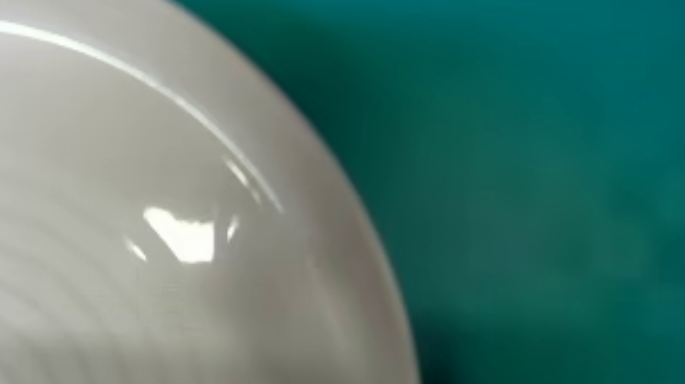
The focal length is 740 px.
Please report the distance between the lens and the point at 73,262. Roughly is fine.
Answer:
15 cm, roughly.
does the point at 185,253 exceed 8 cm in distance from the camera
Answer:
yes
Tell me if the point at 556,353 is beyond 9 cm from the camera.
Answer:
yes
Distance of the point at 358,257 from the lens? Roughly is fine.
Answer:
It's 14 cm away.
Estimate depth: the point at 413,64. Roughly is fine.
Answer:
I'd estimate 15 cm.
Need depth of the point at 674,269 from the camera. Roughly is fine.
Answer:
Somewhere near 15 cm.
